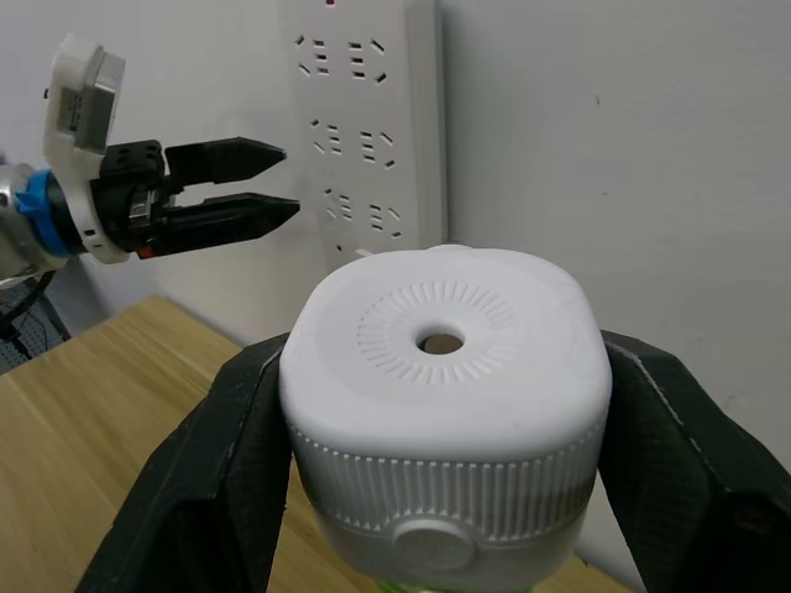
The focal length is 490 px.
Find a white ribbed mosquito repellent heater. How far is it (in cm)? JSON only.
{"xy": [446, 379], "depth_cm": 7.6}
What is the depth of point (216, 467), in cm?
6.1
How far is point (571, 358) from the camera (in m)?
0.08
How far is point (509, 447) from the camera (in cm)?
6.6
